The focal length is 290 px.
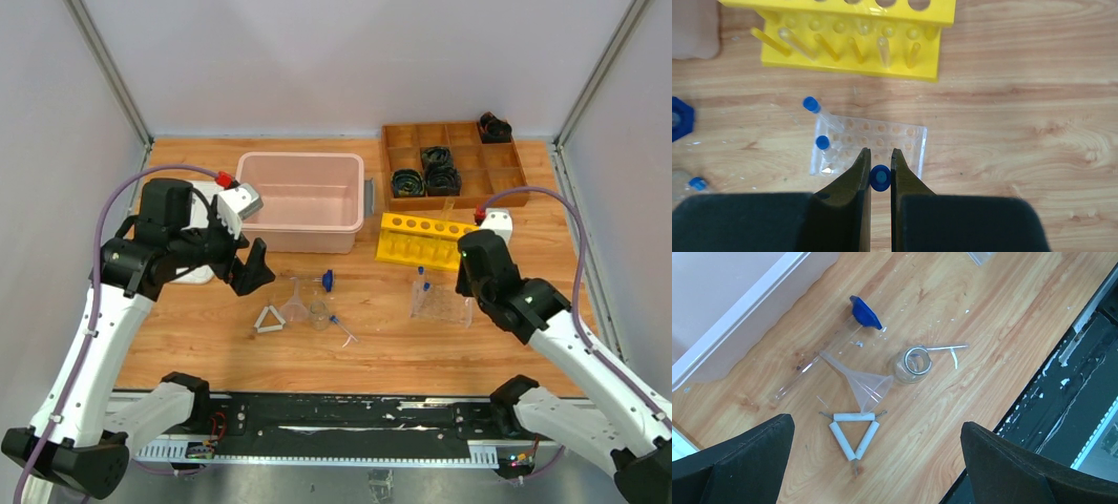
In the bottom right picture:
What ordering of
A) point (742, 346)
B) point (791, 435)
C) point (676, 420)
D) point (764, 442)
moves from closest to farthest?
1. point (764, 442)
2. point (791, 435)
3. point (742, 346)
4. point (676, 420)

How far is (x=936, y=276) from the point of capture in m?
0.436

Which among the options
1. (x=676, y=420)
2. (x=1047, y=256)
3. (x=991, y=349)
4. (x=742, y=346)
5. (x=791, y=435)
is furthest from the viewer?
(x=1047, y=256)

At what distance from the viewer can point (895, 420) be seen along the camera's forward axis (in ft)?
1.322

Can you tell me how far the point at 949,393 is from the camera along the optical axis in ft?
1.379

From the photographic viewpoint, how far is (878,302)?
41.7 cm

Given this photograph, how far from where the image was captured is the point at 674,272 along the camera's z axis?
0.370 metres

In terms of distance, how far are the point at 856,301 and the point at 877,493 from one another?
9.99 inches

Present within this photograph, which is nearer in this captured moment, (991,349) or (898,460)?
(898,460)

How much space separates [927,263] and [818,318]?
0.178 m

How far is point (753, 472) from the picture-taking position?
0.328ft

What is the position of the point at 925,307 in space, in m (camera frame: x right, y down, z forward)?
(0.043, -0.101, 0.428)

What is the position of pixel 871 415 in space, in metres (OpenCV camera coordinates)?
(-0.032, 0.050, 0.390)

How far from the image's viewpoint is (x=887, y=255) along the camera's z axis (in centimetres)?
42.7

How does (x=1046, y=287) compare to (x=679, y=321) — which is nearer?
(x=679, y=321)

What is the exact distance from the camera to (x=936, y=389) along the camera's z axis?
41.8 cm

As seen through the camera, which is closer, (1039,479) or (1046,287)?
(1039,479)

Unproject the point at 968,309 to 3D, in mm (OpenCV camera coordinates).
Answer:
(107, -101, 439)

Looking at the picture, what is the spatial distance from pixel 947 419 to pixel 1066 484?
347 millimetres

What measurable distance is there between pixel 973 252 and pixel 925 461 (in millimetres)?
314

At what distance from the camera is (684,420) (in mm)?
356

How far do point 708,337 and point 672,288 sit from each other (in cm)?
20.8

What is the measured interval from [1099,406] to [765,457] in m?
0.496
